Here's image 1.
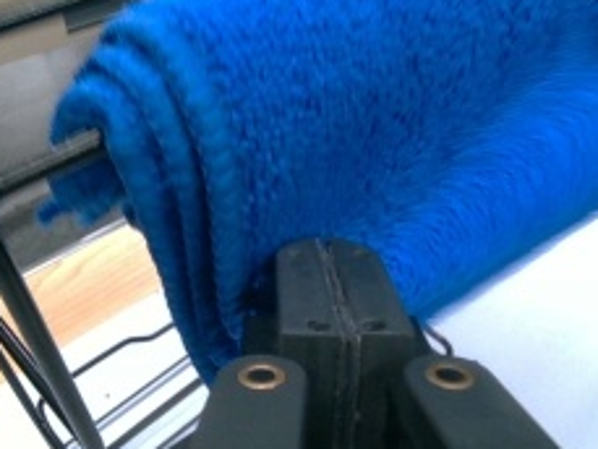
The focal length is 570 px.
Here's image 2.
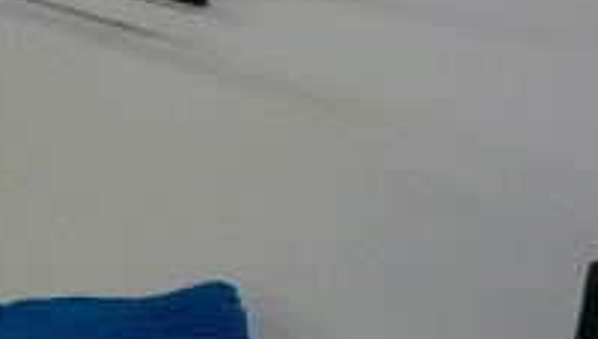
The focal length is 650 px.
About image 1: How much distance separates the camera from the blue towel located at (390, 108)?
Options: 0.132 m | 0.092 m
0.132 m

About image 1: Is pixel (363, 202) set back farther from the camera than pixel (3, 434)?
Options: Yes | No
No

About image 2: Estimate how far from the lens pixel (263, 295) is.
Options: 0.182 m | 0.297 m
0.182 m

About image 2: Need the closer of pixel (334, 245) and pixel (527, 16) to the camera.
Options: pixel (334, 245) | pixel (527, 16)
pixel (334, 245)

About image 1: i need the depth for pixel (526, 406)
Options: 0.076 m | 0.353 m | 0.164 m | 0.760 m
0.353 m

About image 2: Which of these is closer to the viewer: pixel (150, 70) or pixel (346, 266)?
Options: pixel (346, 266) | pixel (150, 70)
pixel (346, 266)

